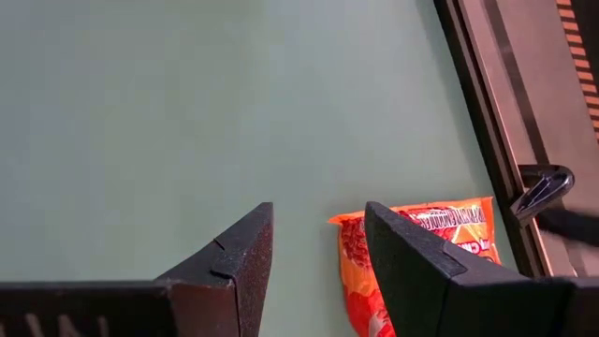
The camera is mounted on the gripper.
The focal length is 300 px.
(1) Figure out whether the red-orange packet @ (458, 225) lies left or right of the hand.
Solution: That's right.
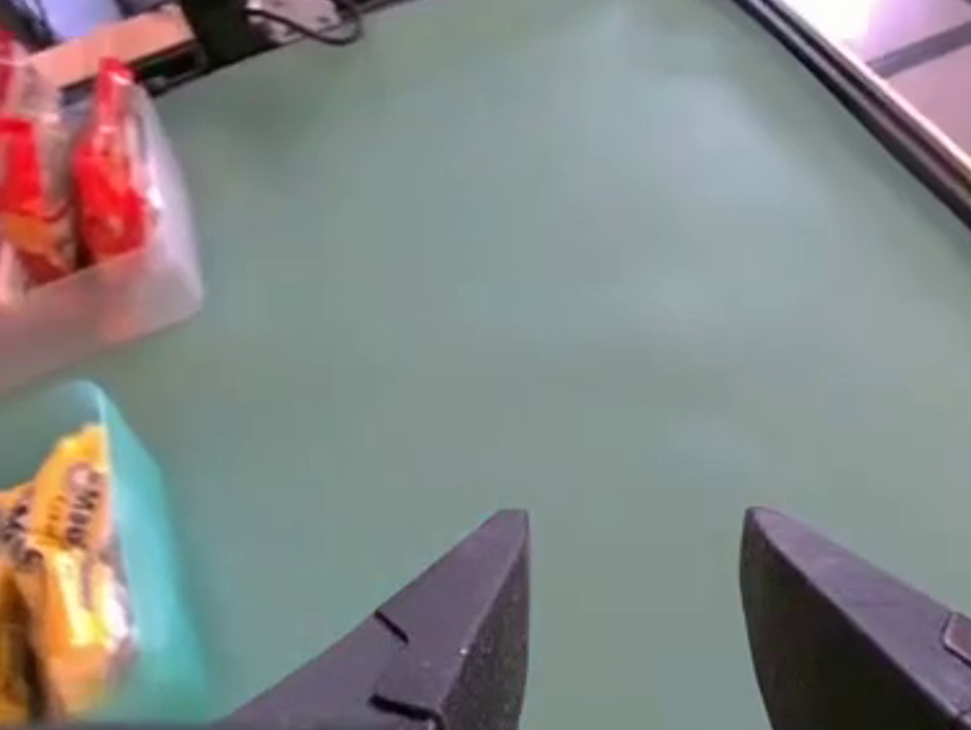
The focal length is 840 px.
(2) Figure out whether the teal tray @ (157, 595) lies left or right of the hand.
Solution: That's left.
